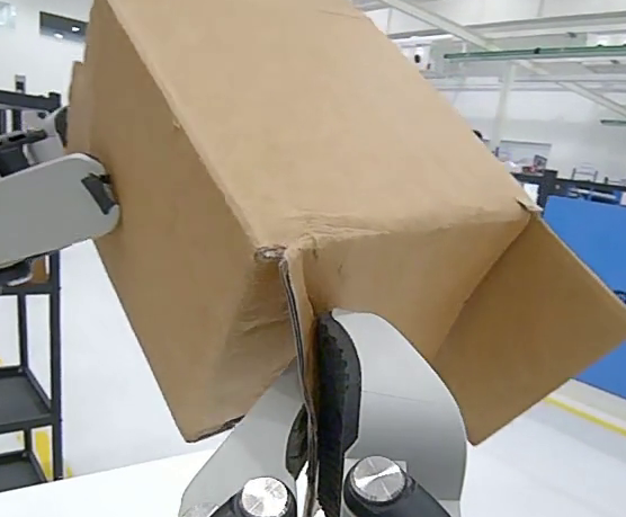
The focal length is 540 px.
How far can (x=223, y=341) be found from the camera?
0.390 feet

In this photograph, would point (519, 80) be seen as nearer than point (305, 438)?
No

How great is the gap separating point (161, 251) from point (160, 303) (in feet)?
0.050

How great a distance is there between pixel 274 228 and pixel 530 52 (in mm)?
6222

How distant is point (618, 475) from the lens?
6.468 feet

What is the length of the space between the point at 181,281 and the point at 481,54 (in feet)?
20.771

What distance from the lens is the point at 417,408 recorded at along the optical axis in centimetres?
8.8

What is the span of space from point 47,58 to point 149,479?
21.477 feet

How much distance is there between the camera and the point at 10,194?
0.496 feet

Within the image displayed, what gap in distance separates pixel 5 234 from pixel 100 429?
80.20 inches

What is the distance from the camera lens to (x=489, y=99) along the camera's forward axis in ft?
19.300

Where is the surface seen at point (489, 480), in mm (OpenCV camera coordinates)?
(595, 777, 1835)

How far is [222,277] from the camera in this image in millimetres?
110

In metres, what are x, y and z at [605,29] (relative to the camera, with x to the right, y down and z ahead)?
(2.654, -2.116, 5.253)

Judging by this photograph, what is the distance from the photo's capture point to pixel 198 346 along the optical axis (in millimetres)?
130

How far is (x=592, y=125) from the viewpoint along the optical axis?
5.300 meters

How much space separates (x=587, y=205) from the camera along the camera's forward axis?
265.4 centimetres

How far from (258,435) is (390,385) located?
27 mm

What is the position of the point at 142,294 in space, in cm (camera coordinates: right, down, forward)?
(-4.8, 1.0, 15.2)
